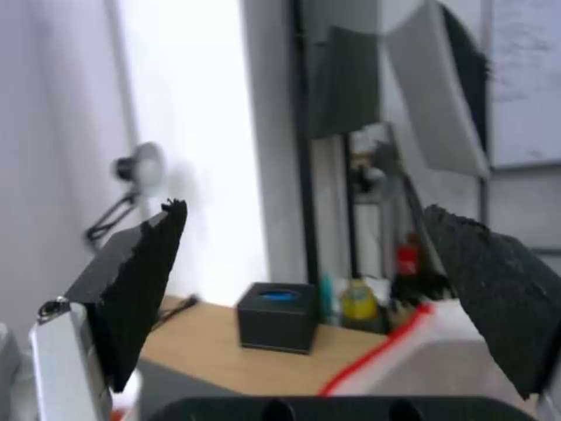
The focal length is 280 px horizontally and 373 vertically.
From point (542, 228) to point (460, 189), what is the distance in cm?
60.6

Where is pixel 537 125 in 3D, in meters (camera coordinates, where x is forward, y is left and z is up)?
(2.054, -1.839, 0.459)

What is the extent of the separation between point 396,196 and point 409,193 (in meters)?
0.228

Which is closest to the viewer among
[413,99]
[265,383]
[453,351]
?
[453,351]

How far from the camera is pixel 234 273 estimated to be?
97.4 cm

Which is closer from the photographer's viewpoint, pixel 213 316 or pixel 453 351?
pixel 453 351

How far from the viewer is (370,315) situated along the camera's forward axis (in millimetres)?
1050

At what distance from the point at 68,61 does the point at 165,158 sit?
1.651 feet

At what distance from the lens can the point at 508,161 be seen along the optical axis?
215.6 cm

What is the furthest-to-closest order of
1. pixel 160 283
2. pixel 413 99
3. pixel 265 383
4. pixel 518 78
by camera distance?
pixel 518 78 > pixel 413 99 > pixel 265 383 > pixel 160 283

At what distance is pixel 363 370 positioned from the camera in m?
0.234

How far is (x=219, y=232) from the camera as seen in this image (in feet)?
3.182

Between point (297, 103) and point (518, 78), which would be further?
point (518, 78)

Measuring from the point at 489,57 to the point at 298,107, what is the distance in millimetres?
2049

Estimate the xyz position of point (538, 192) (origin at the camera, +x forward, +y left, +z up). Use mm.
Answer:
(2250, -2025, 104)

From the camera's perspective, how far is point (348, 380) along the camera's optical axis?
0.226 m

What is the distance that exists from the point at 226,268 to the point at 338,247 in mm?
630

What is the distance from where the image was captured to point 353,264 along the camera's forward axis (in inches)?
58.98

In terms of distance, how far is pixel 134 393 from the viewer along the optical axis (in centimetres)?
54.9

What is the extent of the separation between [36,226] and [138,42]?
26.08 inches

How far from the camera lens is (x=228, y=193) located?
0.923 m

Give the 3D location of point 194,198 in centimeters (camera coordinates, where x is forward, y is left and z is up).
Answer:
(99.4, 30.4, 3.1)

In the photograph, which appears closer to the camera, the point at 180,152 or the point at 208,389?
the point at 208,389
